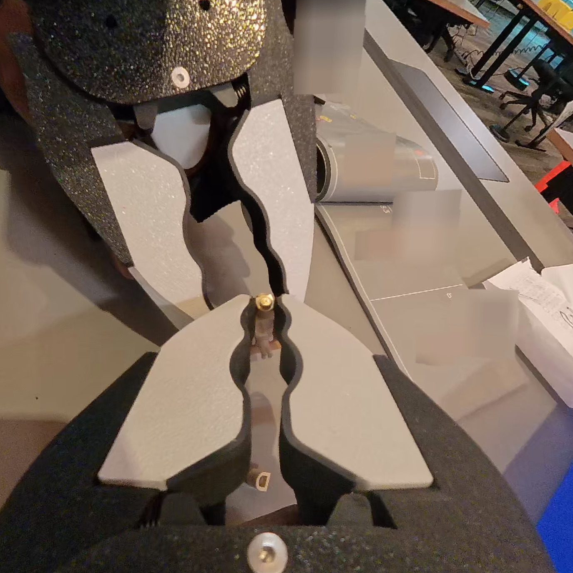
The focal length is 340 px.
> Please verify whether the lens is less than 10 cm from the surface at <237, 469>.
Yes
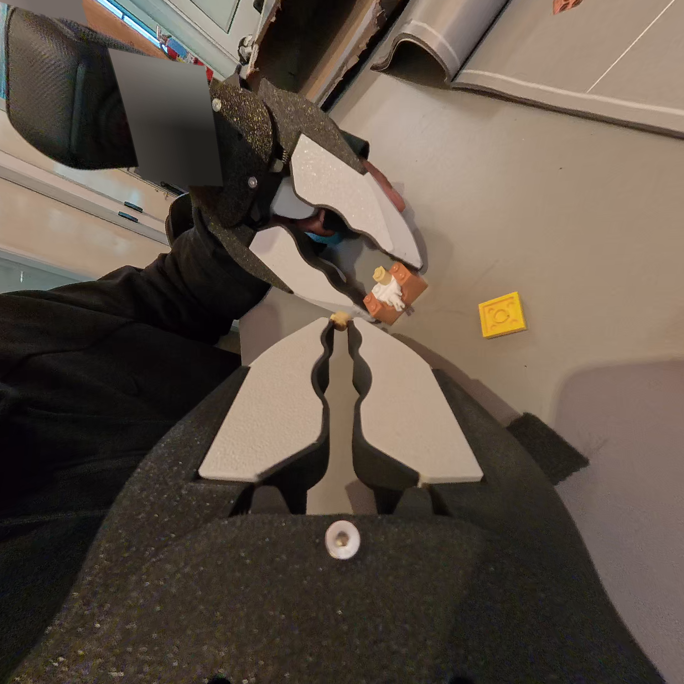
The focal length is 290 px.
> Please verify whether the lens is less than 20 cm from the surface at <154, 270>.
No
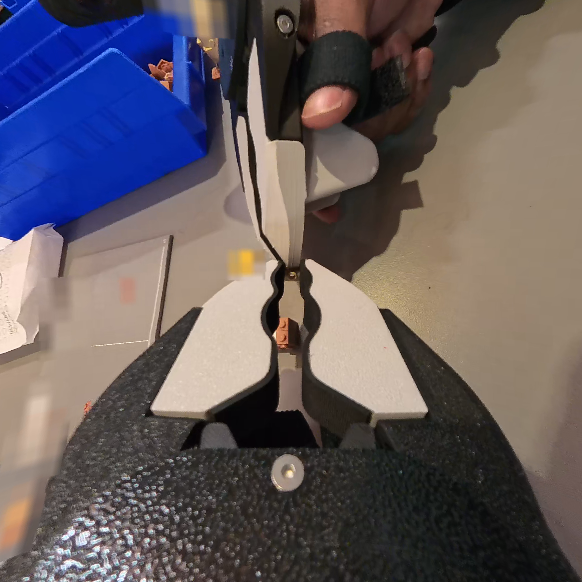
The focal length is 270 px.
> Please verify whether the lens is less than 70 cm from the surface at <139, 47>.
Yes
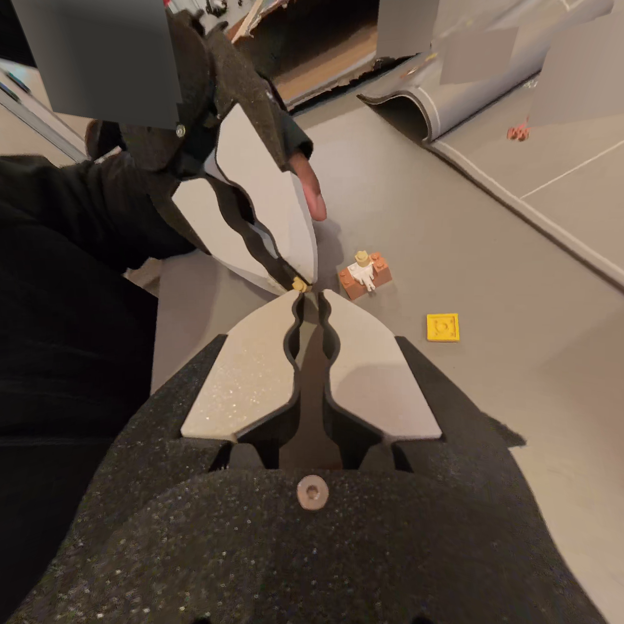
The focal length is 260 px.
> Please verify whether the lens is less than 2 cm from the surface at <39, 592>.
No
